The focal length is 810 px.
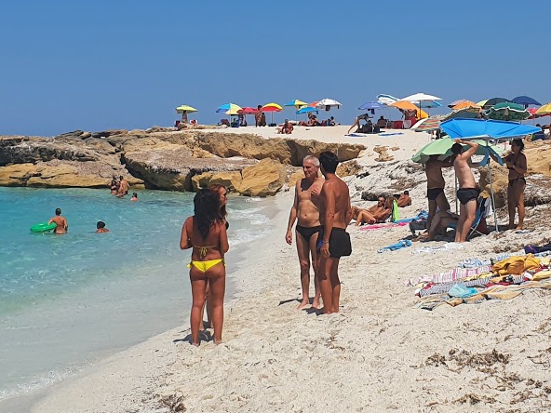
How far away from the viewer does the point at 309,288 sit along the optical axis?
10277 mm

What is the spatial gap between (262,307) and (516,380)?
4790 mm

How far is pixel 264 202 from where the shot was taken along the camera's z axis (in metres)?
29.0

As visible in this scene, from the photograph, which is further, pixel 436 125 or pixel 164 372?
pixel 436 125

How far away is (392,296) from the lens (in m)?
9.30

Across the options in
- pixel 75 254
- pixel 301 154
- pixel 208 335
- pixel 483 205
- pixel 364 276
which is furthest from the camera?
pixel 301 154

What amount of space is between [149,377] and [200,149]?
3350 cm

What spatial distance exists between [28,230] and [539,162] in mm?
13085

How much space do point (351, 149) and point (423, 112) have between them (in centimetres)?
1182

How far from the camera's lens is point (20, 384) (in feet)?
26.6

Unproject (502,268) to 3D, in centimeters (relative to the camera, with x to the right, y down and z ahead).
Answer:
(254, 70, 888)

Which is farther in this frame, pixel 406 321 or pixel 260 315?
pixel 260 315

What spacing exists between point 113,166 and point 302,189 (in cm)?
3266

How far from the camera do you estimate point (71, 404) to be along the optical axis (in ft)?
23.9

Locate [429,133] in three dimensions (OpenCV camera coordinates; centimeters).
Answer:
(768, -363, 3955)

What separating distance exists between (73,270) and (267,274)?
13.1 ft

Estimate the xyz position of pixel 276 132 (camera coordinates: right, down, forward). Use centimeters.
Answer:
(16, -413, 4524)

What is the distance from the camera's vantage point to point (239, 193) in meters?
30.7

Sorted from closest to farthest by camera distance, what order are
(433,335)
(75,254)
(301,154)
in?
(433,335), (75,254), (301,154)

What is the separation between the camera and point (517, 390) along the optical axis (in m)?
5.50

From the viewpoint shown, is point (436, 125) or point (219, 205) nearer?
point (219, 205)

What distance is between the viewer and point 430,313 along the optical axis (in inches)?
302

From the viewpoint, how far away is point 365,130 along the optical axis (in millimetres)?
43518
